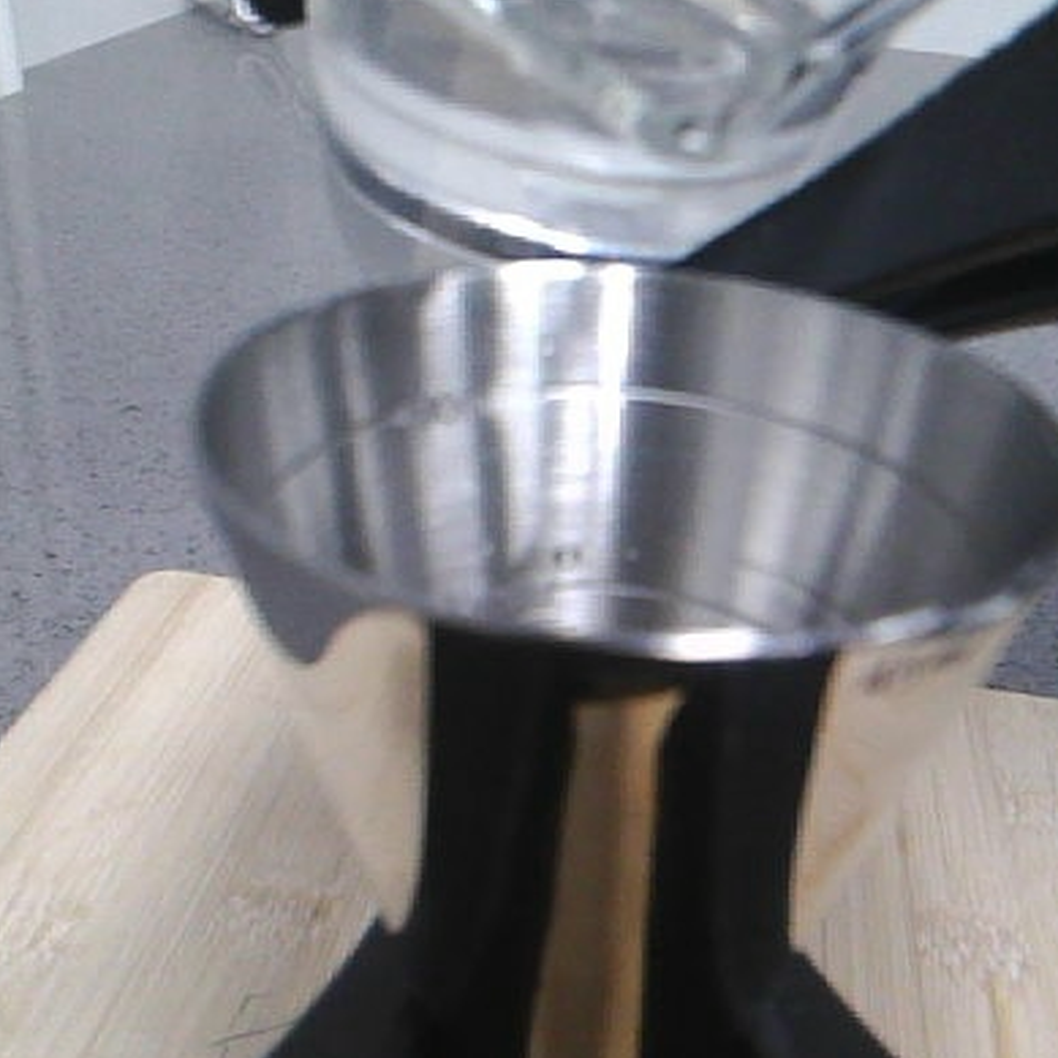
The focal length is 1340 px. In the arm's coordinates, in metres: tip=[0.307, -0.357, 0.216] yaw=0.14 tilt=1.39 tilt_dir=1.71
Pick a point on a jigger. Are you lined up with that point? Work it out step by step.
Jigger: at (629, 572)
Spot straight below the gripper: (573, 966)
Gap right in the image ≈ 0.003 m
Gap up in the image ≈ 0.000 m
Image right, in the arm's axes = (cos(yaw), sin(yaw)) = (cos(0.14), sin(0.14)) = (0.990, 0.140)
Image up, in the arm's axes = (-sin(yaw), cos(yaw)) = (-0.140, 0.990)
Move = gap right * image right + gap up * image up = 0.003 * (0.990, 0.140) + 0.000 * (-0.140, 0.990) = (0.003, 0.000) m
Goal = tip + move = (0.307, -0.357) + (0.003, 0.000) = (0.310, -0.357) m
Length of the move = sqrt(0.003^2 + 0.000^2) = 0.003 m
Lined up (within 0.02 m)? 0.003 < 0.02, so yes
